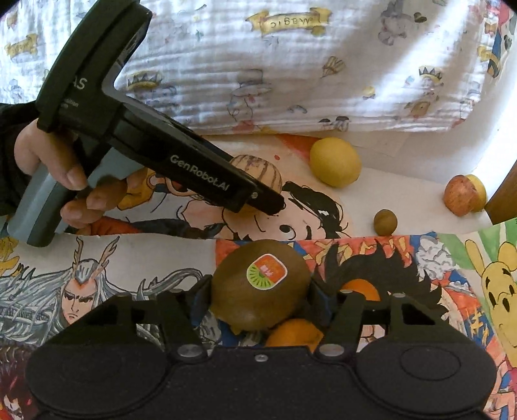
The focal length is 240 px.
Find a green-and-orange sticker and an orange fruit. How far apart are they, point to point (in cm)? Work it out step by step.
Green-and-orange sticker: at (258, 284), depth ≈ 11.3 cm
Orange fruit: at (294, 331), depth ≈ 12.2 cm
Gap in the image plane ≈ 3.6 cm
Depth gap = 12.2 - 11.3 = 0.9 cm
Straight-line distance = √(gap in the image plane² + depth gap²) = √(3.6² + 0.9²) = 3.7 cm
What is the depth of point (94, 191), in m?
0.124
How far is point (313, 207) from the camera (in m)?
0.242
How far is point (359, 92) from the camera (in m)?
0.219
